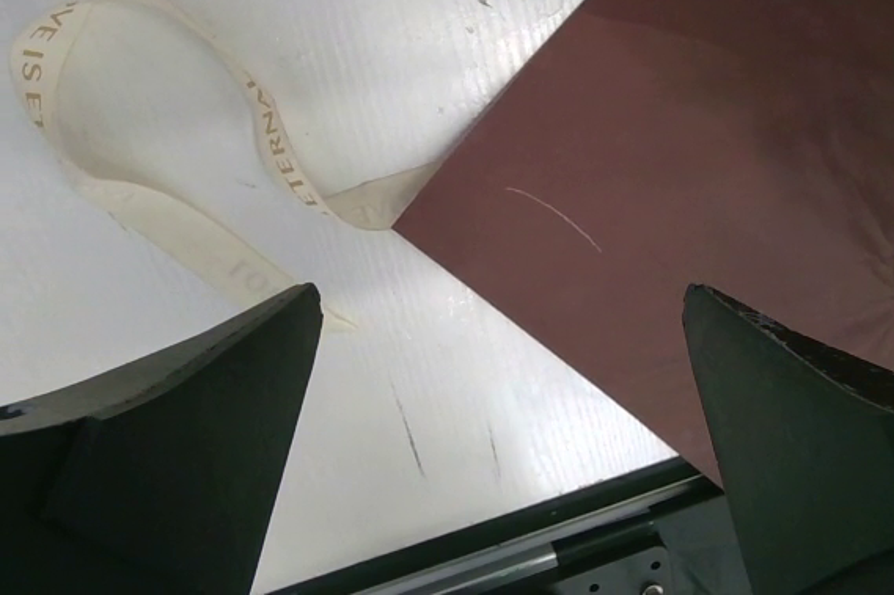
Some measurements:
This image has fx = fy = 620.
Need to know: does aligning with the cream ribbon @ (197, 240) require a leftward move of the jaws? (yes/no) Yes
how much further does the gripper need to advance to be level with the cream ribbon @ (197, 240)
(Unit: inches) 3.2 inches
